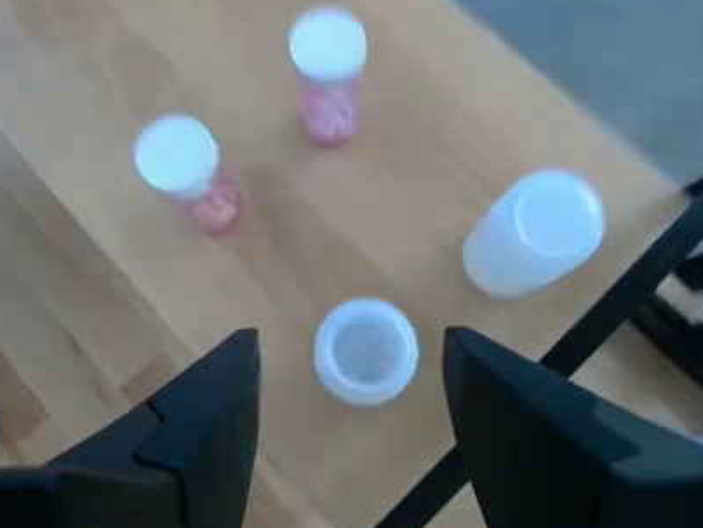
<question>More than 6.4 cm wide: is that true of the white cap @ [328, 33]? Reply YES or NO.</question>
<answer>NO.</answer>
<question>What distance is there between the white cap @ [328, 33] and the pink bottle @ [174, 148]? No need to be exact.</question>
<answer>~7 cm.</answer>
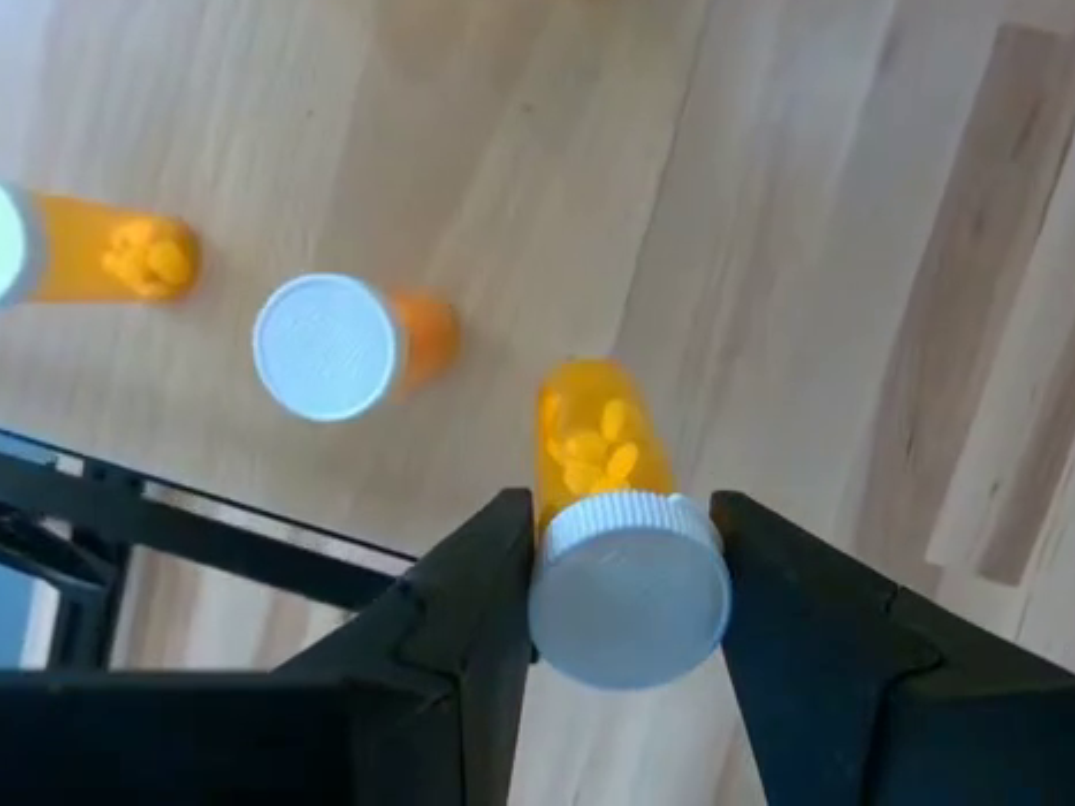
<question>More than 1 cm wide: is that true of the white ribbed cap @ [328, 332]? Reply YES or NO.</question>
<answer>YES.</answer>
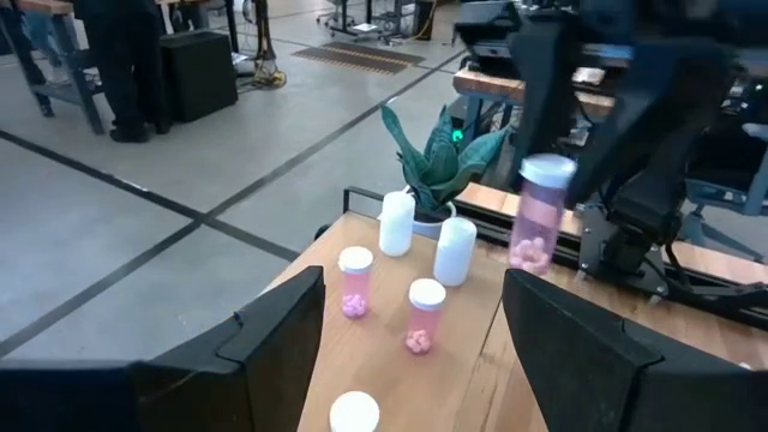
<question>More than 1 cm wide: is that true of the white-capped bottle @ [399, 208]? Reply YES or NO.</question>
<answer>YES.</answer>
